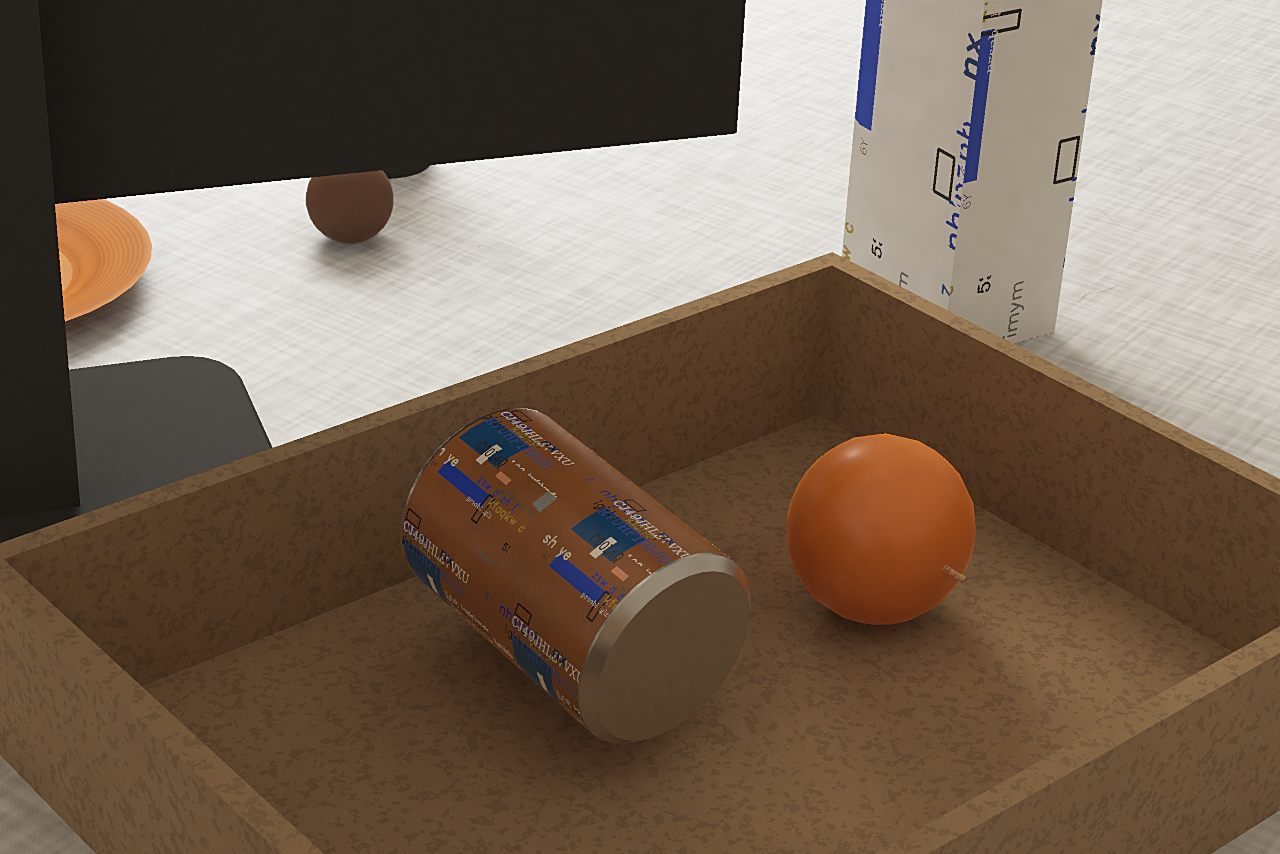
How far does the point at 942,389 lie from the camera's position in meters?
0.982

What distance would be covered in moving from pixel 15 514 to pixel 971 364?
1.251 ft

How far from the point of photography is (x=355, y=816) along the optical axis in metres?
0.796

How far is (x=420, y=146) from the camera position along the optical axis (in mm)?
948

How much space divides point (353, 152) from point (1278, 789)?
0.420 meters

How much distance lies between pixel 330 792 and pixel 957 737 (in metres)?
0.220

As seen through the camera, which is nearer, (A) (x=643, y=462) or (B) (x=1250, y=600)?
(B) (x=1250, y=600)

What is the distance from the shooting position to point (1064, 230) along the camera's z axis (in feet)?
3.618

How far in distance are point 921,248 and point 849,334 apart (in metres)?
0.093

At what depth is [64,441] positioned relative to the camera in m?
0.926

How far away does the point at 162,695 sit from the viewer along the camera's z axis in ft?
2.787

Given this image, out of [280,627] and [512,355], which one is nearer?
[280,627]

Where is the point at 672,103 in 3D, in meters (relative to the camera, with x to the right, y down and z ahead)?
(0.013, -0.132, 0.978)

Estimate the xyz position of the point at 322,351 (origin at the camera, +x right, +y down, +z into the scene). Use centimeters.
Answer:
(-14.3, -3.4, 108.4)

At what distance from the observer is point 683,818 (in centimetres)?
80.3

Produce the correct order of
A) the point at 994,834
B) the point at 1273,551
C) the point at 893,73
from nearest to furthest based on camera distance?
the point at 994,834, the point at 1273,551, the point at 893,73

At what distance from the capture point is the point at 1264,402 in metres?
1.081
